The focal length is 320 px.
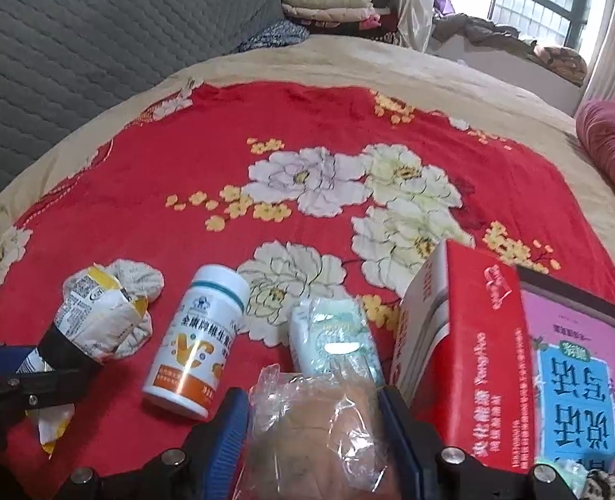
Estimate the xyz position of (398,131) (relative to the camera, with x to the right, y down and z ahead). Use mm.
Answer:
(153, -212, 521)

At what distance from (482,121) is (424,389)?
77.7cm

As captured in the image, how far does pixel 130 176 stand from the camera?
403 mm

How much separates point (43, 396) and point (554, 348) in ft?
1.30

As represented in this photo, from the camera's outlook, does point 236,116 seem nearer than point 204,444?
No

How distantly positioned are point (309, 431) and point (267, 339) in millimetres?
158

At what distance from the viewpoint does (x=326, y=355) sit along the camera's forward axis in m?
0.20

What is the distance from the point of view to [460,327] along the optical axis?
0.16 m

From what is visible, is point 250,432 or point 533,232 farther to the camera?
point 533,232

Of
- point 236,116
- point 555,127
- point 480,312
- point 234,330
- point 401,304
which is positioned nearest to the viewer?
point 480,312

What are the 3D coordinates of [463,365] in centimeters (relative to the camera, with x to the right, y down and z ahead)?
(8.0, 5.6, 14.2)

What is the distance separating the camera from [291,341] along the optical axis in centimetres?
21.3

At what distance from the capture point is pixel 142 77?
2.489ft

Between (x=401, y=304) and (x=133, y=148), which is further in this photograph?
(x=133, y=148)

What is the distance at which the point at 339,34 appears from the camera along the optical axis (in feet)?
4.91

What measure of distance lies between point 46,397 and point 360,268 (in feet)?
0.85

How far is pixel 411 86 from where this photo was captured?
81.6cm

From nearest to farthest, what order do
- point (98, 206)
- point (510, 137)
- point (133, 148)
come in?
point (98, 206), point (133, 148), point (510, 137)

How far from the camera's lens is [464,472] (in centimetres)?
5.7

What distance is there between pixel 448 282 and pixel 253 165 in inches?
12.59

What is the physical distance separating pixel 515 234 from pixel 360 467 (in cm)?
39.4

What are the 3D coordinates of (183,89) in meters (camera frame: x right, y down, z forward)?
(-0.279, -0.382, 0.641)

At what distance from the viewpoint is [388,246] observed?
0.31 m
